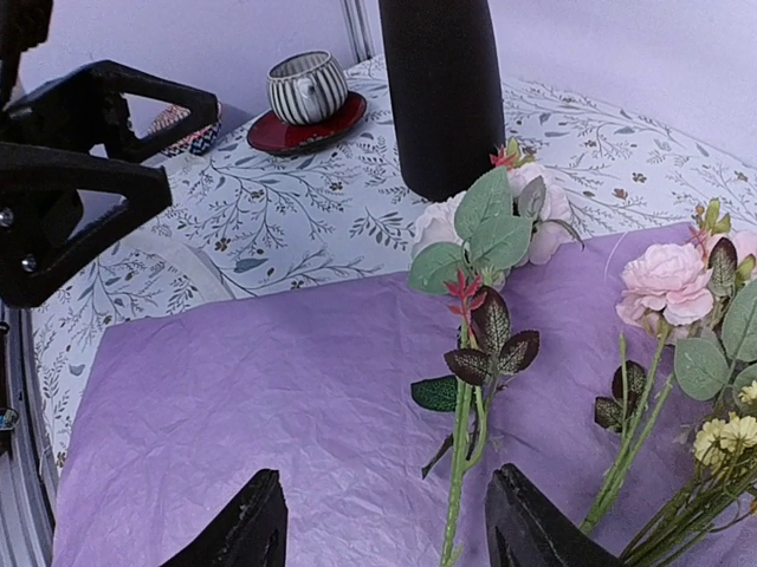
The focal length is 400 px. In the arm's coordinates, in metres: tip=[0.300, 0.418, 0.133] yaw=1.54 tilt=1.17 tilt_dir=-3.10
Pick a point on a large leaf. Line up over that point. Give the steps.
Large leaf: at (700, 365)
Spot straight below the gripper: (426, 531)
Gap right in the image ≈ 0.163 m
Gap up in the image ≈ 0.054 m
Image right, in the arm's axes = (cos(yaw), sin(yaw)) = (cos(1.54), sin(1.54)) = (0.031, 1.000)
Image up, in the arm's axes = (-sin(yaw), cos(yaw)) = (-1.000, 0.031)
Move = gap right × image right + gap up × image up = 0.163 × (0.031, 1.000) + 0.054 × (-1.000, 0.031) = (-0.049, 0.165) m
Goal = tip + move = (0.300, 0.418) + (-0.049, 0.165) = (0.251, 0.583) m
Distance to move = √((-0.049)² + 0.165²) = 0.172 m
Already lined up (within 0.02 m)? 0.172 ≥ 0.02, so no
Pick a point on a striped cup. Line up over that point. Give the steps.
Striped cup: at (305, 83)
Spot straight below the gripper: (426, 531)
Gap right in the image ≈ -0.090 m
Gap up in the image ≈ 0.420 m
Image right, in the arm's axes = (cos(yaw), sin(yaw)) = (cos(1.54), sin(1.54)) = (0.031, 1.000)
Image up, in the arm's axes = (-sin(yaw), cos(yaw)) = (-1.000, 0.031)
Move = gap right × image right + gap up × image up = -0.090 × (0.031, 1.000) + 0.420 × (-1.000, 0.031) = (-0.423, -0.077) m
Goal = tip + move = (0.300, 0.418) + (-0.423, -0.077) = (-0.123, 0.341) m
Distance to move = √((-0.423)² + (-0.077)²) = 0.430 m
Already lined up (within 0.02 m)? 0.430 ≥ 0.02, so no
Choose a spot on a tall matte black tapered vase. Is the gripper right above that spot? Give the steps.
Tall matte black tapered vase: at (440, 46)
Spot straight below the gripper: (426, 531)
Gap right in the image ≈ 0.047 m
Gap up in the image ≈ 0.257 m
Image right, in the arm's axes = (cos(yaw), sin(yaw)) = (cos(1.54), sin(1.54)) = (0.031, 1.000)
Image up, in the arm's axes = (-sin(yaw), cos(yaw)) = (-1.000, 0.031)
Move = gap right × image right + gap up × image up = 0.047 × (0.031, 1.000) + 0.257 × (-1.000, 0.031) = (-0.256, 0.055) m
Goal = tip + move = (0.300, 0.418) + (-0.256, 0.055) = (0.044, 0.473) m
Distance to move = √((-0.256)² + 0.055²) = 0.262 m
Lined up (within 0.02 m)? 0.262 ≥ 0.02, so no
